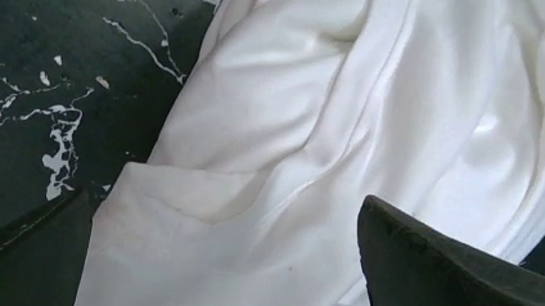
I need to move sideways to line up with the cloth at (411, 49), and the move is 8.0 centimetres right.
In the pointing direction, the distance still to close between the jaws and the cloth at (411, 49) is 8.8 centimetres.
